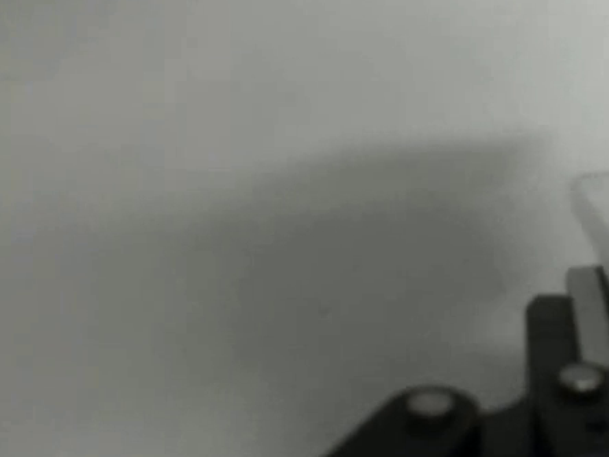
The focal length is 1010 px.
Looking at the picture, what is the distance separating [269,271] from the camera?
0.687 ft

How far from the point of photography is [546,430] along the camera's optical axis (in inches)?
4.54

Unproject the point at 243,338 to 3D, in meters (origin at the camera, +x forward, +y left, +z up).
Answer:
(0.210, 0.012, -0.022)

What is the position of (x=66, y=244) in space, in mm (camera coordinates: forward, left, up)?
(208, 45, -3)

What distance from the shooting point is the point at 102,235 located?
0.208 metres

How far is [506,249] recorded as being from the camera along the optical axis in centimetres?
21.0

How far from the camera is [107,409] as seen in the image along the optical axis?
21.1 centimetres

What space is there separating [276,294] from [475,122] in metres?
0.054

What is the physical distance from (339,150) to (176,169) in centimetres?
3.2

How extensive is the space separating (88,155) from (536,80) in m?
0.091

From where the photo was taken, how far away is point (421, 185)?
20.8 centimetres

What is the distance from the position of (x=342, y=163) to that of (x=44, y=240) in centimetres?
5.9

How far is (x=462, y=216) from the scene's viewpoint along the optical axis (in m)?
0.209

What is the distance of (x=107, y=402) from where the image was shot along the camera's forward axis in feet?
0.692

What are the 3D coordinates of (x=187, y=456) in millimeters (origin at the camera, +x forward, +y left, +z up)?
(212, 23, -46)

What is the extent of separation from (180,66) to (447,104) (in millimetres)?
54

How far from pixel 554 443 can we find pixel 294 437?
106mm

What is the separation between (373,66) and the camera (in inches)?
8.13
